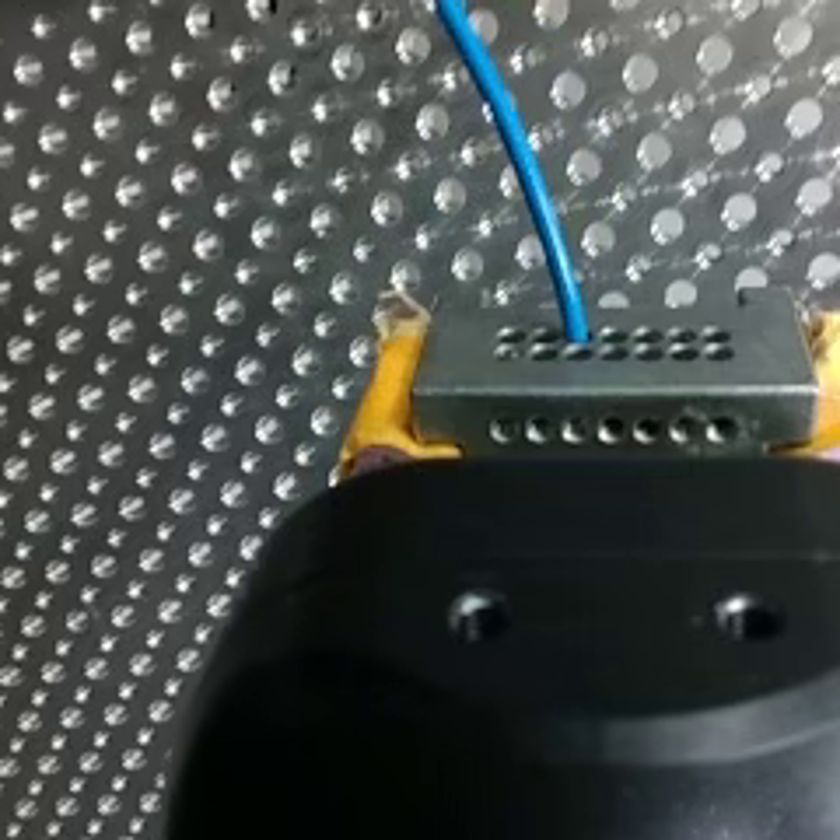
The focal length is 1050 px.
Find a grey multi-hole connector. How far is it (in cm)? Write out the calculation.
Pixel: (687, 379)
Opposite edges: (413, 391), (811, 369)
Size in pixels = √((811 − 413)² + (391 − 369)²) = 399 px
True size ≈ 4.3 cm
Distance from the camera = focal length × true size / size in pixels = 1050 × 4.3 / 399 = 11.3 cm
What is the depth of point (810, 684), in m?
0.068
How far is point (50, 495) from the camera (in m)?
0.371
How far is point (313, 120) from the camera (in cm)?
30.2
